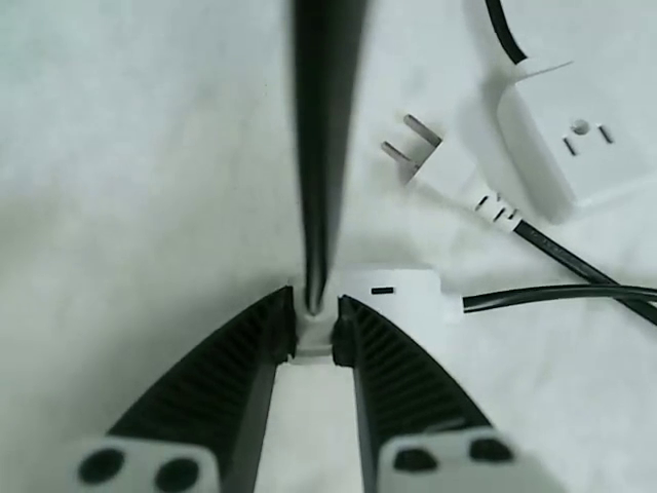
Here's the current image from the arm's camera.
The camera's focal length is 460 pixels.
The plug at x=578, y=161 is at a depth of 0.142 m.
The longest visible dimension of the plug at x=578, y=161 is 0.048 m.
